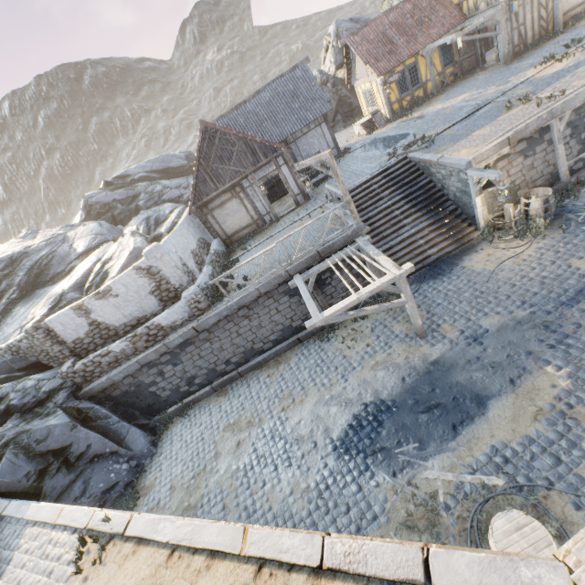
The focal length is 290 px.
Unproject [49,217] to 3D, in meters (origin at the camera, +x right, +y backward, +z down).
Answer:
(-63.16, -76.12, -19.63)

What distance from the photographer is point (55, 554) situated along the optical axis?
22.2 ft

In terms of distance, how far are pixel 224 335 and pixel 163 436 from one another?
5.33 m

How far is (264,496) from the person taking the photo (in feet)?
28.9

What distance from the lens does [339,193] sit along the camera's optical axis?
1187 cm

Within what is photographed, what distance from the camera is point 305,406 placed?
10492 mm

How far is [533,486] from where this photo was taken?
237 inches

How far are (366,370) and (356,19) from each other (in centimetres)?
3212

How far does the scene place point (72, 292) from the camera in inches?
673

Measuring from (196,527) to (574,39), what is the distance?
25248 millimetres

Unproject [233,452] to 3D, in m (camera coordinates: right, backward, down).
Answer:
(-2.12, -10.52, 5.77)

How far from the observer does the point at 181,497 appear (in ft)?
33.5

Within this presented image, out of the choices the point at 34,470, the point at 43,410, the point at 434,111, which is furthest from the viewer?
the point at 434,111

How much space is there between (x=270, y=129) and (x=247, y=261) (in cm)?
1240

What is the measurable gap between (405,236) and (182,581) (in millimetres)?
13245

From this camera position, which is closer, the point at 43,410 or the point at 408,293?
the point at 408,293

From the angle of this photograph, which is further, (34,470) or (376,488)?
(34,470)

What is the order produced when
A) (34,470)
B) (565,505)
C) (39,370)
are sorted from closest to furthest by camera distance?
(565,505), (34,470), (39,370)

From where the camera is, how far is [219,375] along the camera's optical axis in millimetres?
13359

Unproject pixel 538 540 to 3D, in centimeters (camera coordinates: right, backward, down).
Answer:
(410, -487, 413)

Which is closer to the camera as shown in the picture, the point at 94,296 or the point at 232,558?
the point at 232,558

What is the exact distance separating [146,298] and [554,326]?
14.3m

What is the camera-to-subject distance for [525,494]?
6.10 meters
